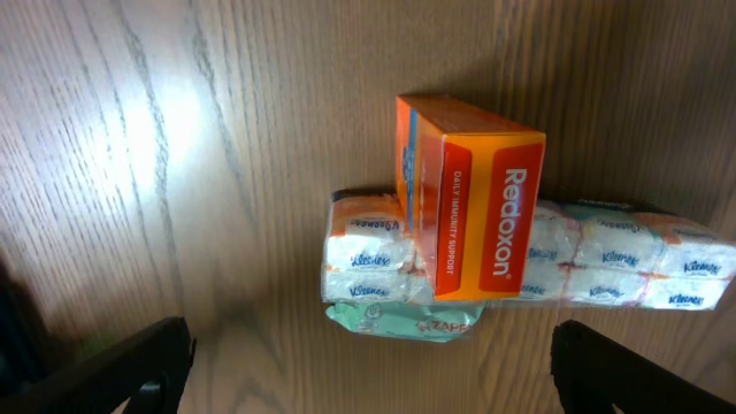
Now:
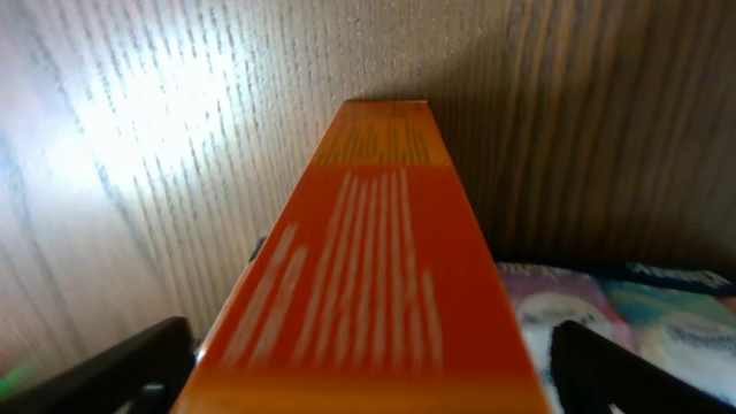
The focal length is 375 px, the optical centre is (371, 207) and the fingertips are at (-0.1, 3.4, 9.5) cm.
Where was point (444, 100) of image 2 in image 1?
[459, 95]
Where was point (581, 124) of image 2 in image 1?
[539, 109]
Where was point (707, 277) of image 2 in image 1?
[621, 204]
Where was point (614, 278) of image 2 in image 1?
[568, 203]
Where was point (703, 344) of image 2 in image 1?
[615, 226]
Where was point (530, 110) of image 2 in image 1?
[509, 101]
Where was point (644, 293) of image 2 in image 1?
[584, 208]
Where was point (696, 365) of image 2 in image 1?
[611, 235]
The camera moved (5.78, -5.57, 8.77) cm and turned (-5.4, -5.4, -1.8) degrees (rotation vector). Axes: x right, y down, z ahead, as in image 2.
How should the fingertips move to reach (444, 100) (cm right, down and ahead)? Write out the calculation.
In image 1: (459, 95)
Lens distortion: small
Corrected for the turn = (459, 95) rotated by (5.4, 5.4, 1.8) degrees = (505, 55)
Shift in x = 505 − 444 = 61 px
Pixels from centre = 505 − 371 = 134 px
Depth = (focal length × move right − pixels from centre × move ahead) / shift = (375 × 5.78 − 134 × 8.77) / 61 = (2167.5 − 1175.18) / 61 = 992.32 / 61 = 16.3 cm
Right of the camera = (x − centre x) × depth / focal length = (444 − 371) × 16.3 / 375 = 3.2 cm
Down from the camera = (y − centre y) × depth / focal length = (100 − 207) × 16.3 / 375 = -4.7 cm
Offset = (right, down, depth) − fingertips = (3.2, -4.7, 16.3) − (-0.1, 3.4, 9.5) = (3.3, -8.1, 6.8) cm
Between the fingers? no
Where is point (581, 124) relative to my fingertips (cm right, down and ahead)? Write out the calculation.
In image 1: (539, 109)
Lens distortion: small
Corrected for the turn = (539, 109) rotated by (5.4, 5.4, 1.8) degrees = (593, 71)
Shift in y = 71 − 124 = -53 px
Pixels from centre = 71 − 207 = -136 px
Depth = (focal length × move down − pixels from centre × move ahead) / shift = (375 × (-5.57) − (-136) × 8.77) / (-53) = (-2088.75 − (-1192.72)) / (-53) = -896.03 / (-53) = 16.9 cm
Right of the camera = (x − centre x) × depth / focal length = (581 − 371) × 16.9 / 375 = 9.5 cm
Down from the camera = (y − centre y) × depth / focal length = (124 − 207) × 16.9 / 375 = -3.7 cm
Offset = (right, down, depth) − fingertips = (9.5, -3.7, 16.9) − (-0.1, 3.4, 9.5) = (9.6, -7.1, 7.4) cm
Between the fingers? no
